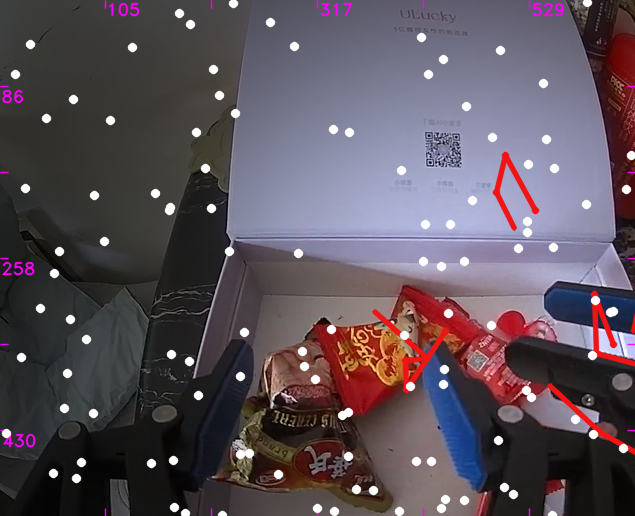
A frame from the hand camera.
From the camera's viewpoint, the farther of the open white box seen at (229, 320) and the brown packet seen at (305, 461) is the open white box.
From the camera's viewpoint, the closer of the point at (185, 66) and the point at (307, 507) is the point at (307, 507).
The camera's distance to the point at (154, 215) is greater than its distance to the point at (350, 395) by 0.386 m.
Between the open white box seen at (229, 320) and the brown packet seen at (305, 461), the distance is 0.084 m.
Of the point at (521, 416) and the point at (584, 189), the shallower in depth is the point at (521, 416).
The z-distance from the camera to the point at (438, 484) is 0.142 m.
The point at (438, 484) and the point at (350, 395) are 0.069 m apart.
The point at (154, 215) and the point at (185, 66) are 0.278 m apart.
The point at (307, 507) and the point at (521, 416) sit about 0.130 m from each other.
